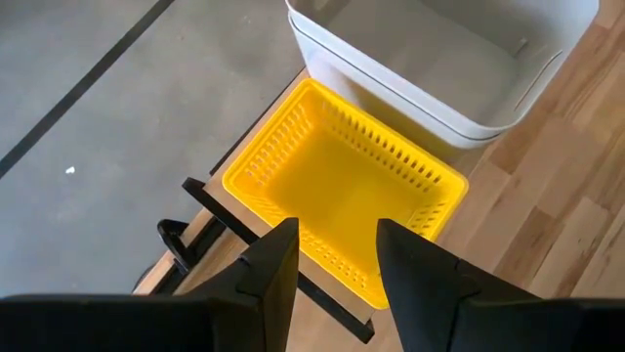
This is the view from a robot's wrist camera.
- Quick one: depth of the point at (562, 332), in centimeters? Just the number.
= 3.8
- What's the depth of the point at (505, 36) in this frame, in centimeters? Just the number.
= 28.9
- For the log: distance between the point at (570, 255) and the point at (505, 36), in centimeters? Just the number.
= 30.3
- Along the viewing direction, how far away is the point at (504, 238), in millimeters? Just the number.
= 418
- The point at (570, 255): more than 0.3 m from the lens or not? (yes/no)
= Yes.
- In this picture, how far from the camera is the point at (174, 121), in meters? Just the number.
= 1.445
